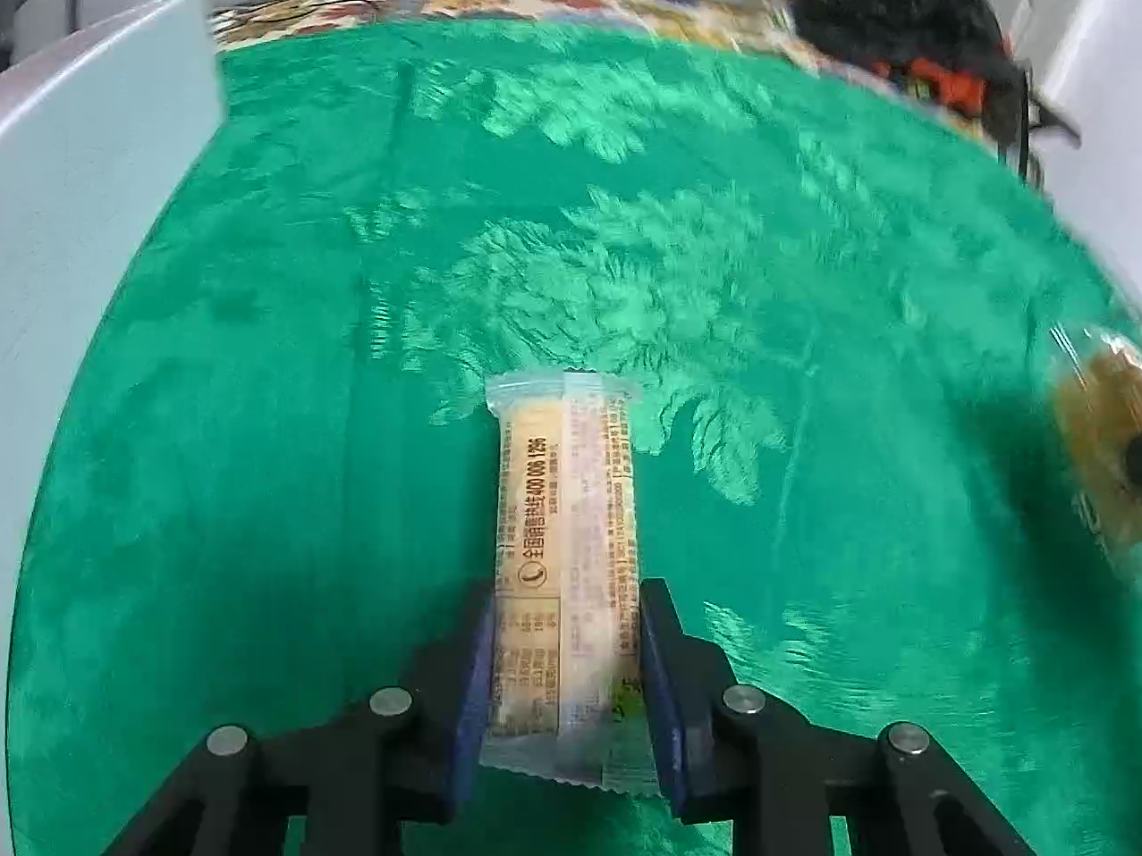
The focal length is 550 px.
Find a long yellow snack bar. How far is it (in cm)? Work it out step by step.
Pixel: (564, 530)
Opposite edges: (494, 583), (638, 583)
Size in pixels = 638 - 494 = 144 px
Physical size ≈ 3.1 cm
Depth = focal length * physical size / size in pixels = 550 * 3.1 / 144 = 11.8 cm
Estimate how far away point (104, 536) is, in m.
0.126
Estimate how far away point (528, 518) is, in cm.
12.7
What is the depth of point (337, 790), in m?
0.057
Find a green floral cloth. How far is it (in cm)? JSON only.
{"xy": [271, 520], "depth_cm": 13.8}
